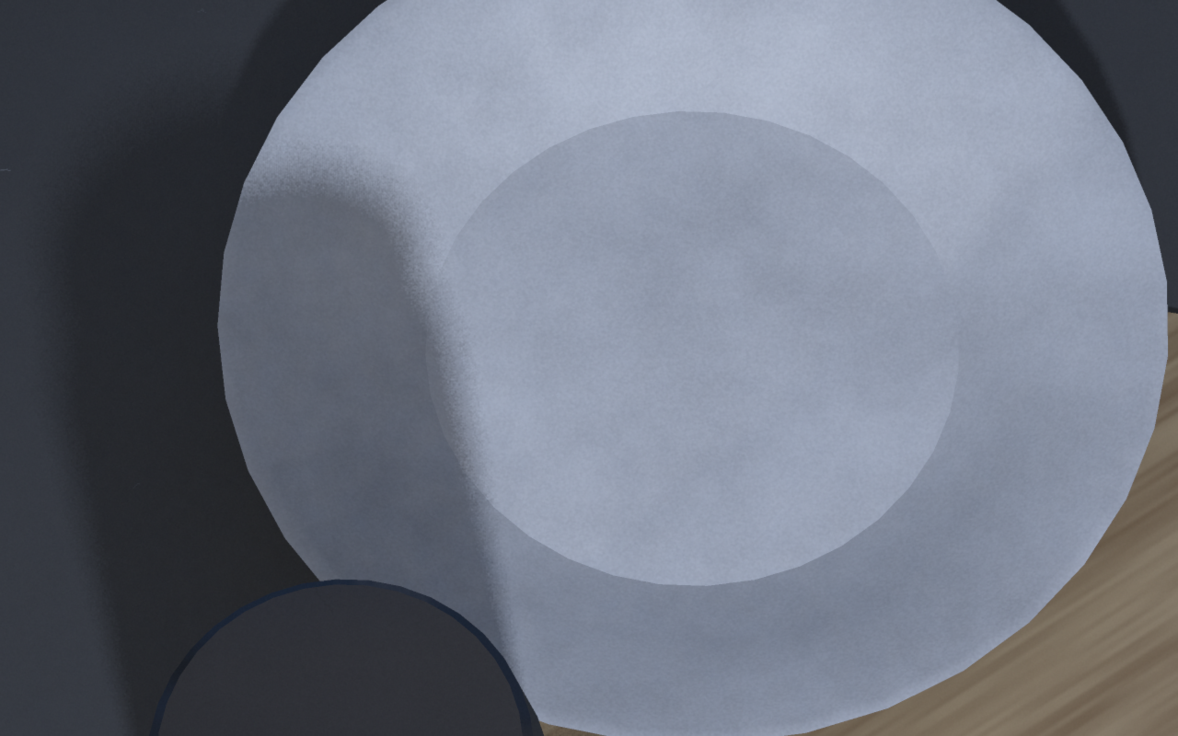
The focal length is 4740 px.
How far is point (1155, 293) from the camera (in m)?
1.026
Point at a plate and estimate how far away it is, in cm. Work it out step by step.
Position in the image: (698, 341)
Edge pixels: (223, 368), (1164, 368)
Size in pixels = 1164 - 223 = 941 px
True size ≈ 20.3 cm
Distance = focal length · true size / size in pixels = 4740 · 20.3 / 941 = 102.3 cm
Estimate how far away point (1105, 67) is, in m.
1.080
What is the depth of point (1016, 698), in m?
1.008
